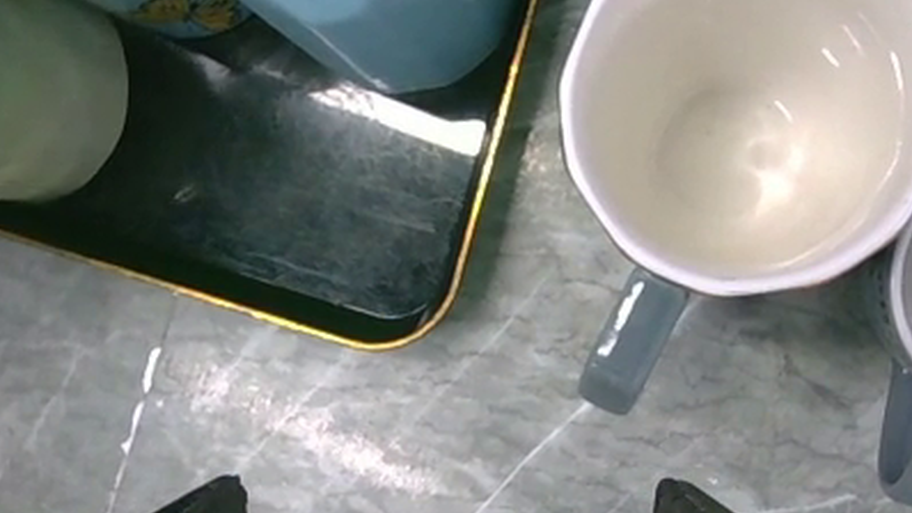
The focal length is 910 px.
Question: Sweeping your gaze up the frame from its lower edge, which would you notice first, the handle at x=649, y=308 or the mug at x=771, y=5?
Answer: the handle

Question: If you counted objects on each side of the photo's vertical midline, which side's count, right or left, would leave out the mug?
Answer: left

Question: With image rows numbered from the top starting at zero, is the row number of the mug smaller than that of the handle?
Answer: yes

